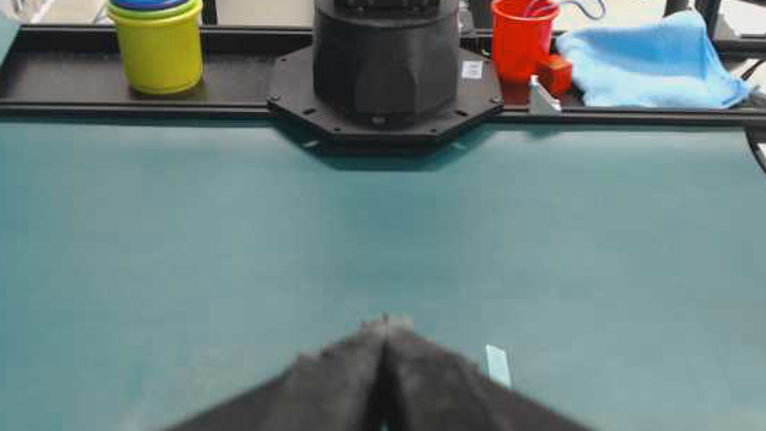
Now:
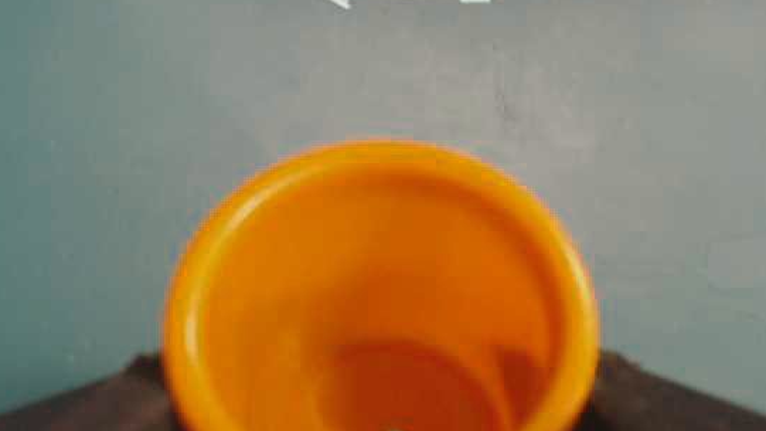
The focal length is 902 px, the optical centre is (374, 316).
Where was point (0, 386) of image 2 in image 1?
out of view
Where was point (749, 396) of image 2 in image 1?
out of view
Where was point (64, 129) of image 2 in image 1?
out of view
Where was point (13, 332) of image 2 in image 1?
out of view
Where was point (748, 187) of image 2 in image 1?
out of view
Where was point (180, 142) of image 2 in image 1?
out of view
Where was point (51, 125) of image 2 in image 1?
out of view
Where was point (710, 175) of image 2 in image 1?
out of view
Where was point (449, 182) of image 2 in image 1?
out of view
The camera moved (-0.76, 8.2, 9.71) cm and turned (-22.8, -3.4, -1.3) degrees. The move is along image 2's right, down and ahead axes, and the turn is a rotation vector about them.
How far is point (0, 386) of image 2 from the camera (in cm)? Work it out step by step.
In image 1: out of view, so can't triangulate
Estimated depth ≈ 24.1 cm
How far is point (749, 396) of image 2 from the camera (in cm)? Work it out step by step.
In image 1: out of view, so can't triangulate
Estimated depth ≈ 24.1 cm
